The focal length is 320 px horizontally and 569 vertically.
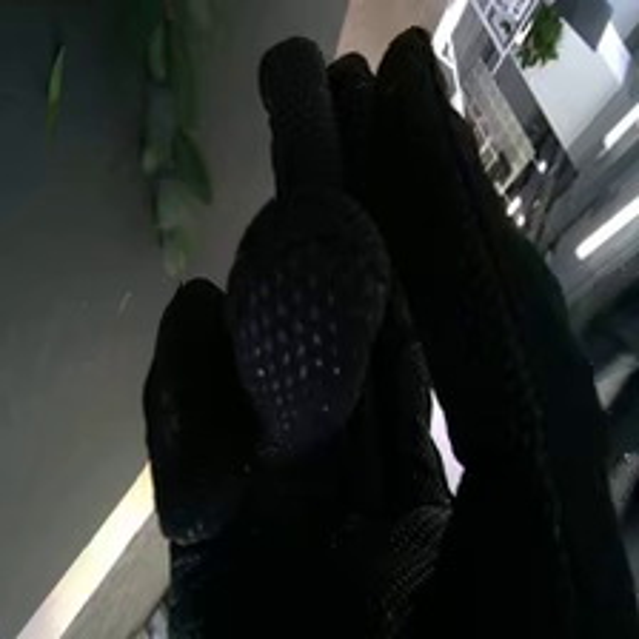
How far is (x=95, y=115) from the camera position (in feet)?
0.339

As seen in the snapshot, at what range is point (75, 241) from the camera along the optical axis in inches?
4.68

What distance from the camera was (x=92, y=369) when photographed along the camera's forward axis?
15.8 cm

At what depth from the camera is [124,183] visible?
4.85 inches

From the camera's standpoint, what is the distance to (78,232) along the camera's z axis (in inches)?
4.66

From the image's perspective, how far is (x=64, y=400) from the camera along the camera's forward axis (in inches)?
6.06
